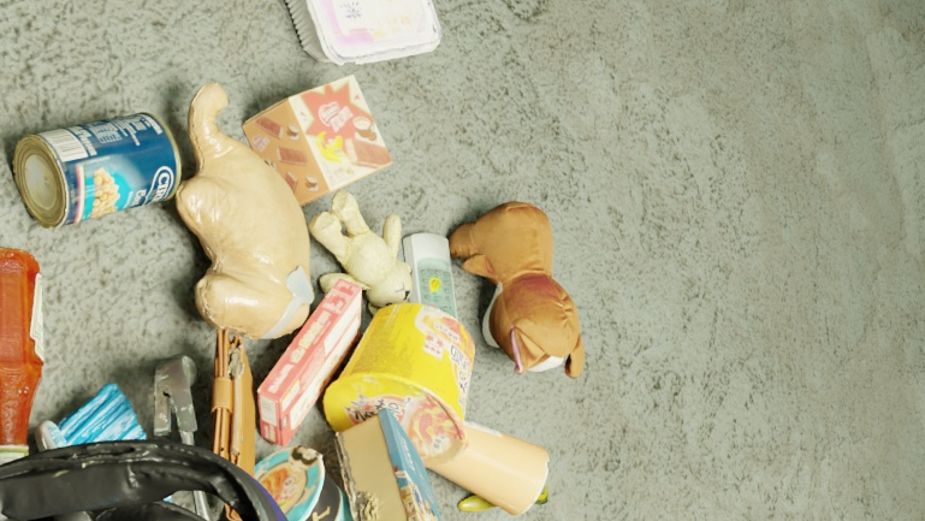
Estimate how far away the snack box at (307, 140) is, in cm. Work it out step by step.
Edges: (252, 150), (365, 99)
Actual span across the line of sight ≈ 11.9 cm
Span in the image = √((365 − 252)² + (150 − 99)²) = 124 px
Focal length ≈ 1100 px
Depth = focal length × actual span / span in the image = 1100 × 11.9 / 124 = 105.6 cm
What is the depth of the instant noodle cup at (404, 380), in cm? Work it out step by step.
Edges: (462, 324), (417, 449)
Actual span across the line of sight ≈ 12.7 cm
Span in the image = √((462 − 417)² + (449 − 324)²) = 133 px
Depth = focal length × actual span / span in the image = 1100 × 12.7 / 133 = 105.0 cm
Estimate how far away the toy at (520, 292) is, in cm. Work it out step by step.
Edges: (517, 201), (570, 377)
Actual span across the line of sight ≈ 19.9 cm
Span in the image = √((570 − 517)² + (377 − 201)²) = 184 px
Depth = focal length × actual span / span in the image = 1100 × 19.9 / 184 = 119.0 cm
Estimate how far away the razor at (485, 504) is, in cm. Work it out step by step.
Edges: (457, 503), (548, 496)
Actual span across the line of sight ≈ 10.0 cm
Span in the image = √((548 − 457)² + (503 − 496)²) = 91 px
Depth = focal length × actual span / span in the image = 1100 × 10.0 / 91 = 120.9 cm
